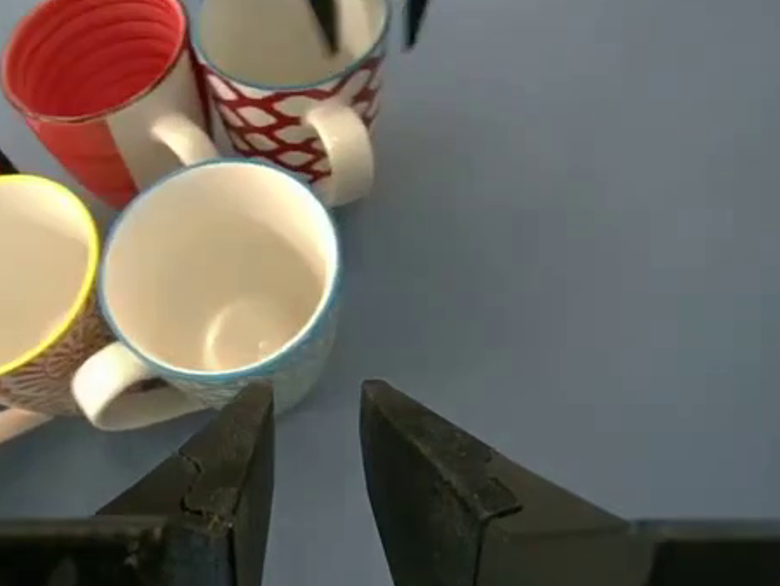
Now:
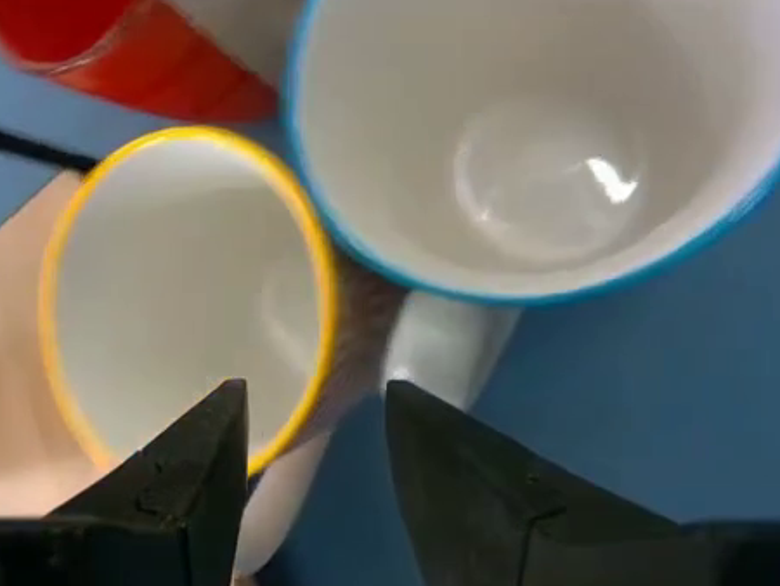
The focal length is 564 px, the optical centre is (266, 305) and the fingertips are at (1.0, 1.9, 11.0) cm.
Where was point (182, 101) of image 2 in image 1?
[89, 176]
